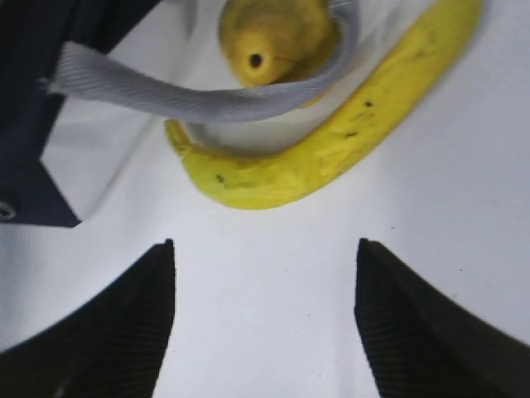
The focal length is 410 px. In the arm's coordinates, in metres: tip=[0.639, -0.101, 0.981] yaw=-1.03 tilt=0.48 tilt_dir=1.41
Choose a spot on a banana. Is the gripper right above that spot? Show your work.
Banana: at (277, 180)
Spot straight below the gripper: (349, 191)
Gap right in the image ≈ -0.042 m
Gap up in the image ≈ 0.009 m
Image right, in the arm's axes = (cos(yaw), sin(yaw)) = (cos(-1.03), sin(-1.03)) = (0.515, -0.857)
Image up, in the arm's axes = (-sin(yaw), cos(yaw)) = (0.857, 0.515)
Move = gap right × image right + gap up × image up = -0.042 × (0.515, -0.857) + 0.009 × (0.857, 0.515) = (-0.014, 0.041) m
Goal = tip + move = (0.639, -0.101) + (-0.014, 0.041) = (0.625, -0.060) m
Distance to move = √((-0.014)² + 0.041²) = 0.043 m
Lined up (within 0.02 m)? 0.043 ≥ 0.02, so no
